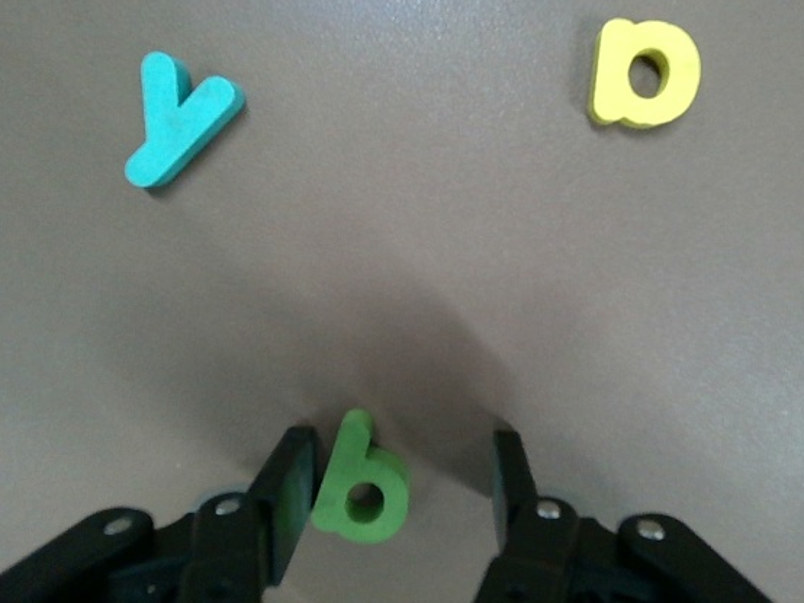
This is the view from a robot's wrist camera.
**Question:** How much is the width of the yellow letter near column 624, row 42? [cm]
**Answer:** 2.6 centimetres.

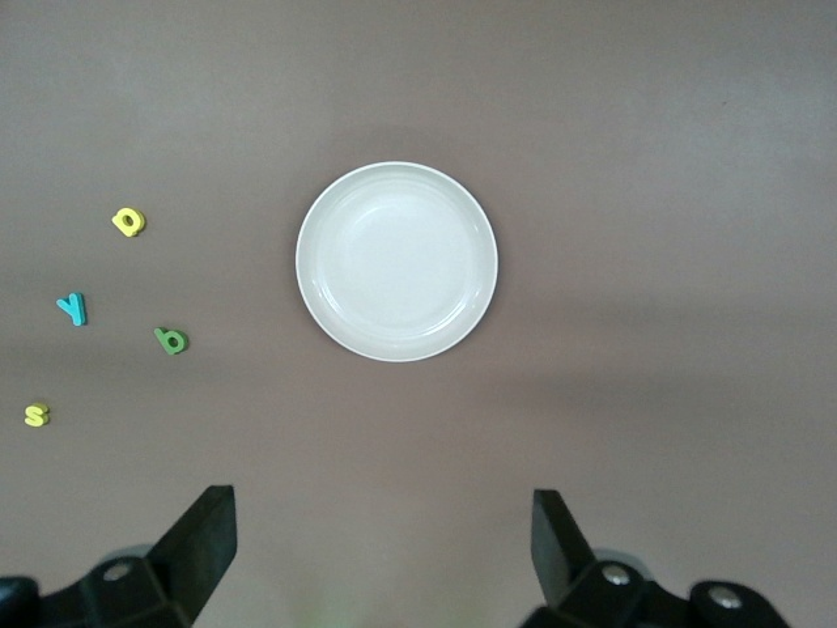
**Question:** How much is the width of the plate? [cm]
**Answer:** 19.8 centimetres.

